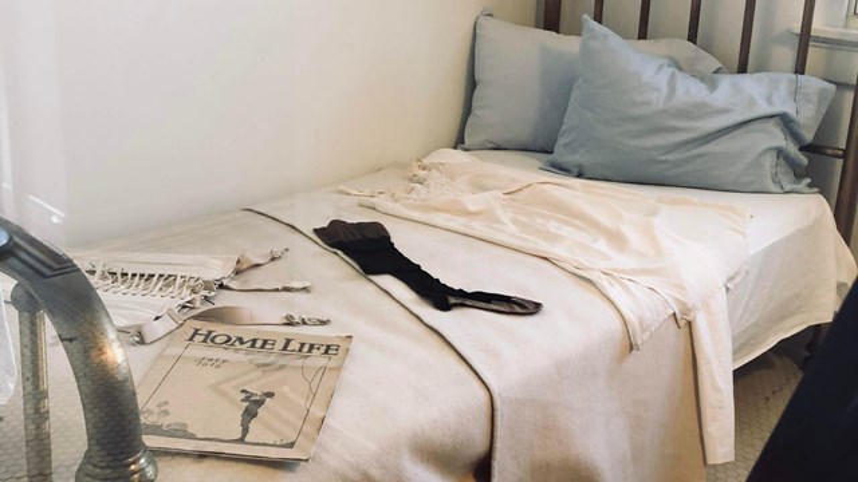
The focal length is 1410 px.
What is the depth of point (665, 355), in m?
2.644
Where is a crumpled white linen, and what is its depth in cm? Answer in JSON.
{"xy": [603, 253], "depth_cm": 275.5}
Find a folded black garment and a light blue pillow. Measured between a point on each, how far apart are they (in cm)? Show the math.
Folded black garment: pixel (408, 271), depth: about 265.7 cm
Light blue pillow: pixel (684, 123), depth: about 314.4 cm
Gap across the image: about 68.6 cm
Depth gap = 314.4 - 265.7 = 48.7 cm
Straight-line distance = sqrt(gap across the image^2 + depth gap^2) = sqrt(68.6^2 + 48.7^2) = 84.1 cm
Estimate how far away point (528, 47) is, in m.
3.438
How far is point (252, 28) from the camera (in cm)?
296.8
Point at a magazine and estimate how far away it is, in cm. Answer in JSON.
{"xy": [241, 390], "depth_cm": 224.3}
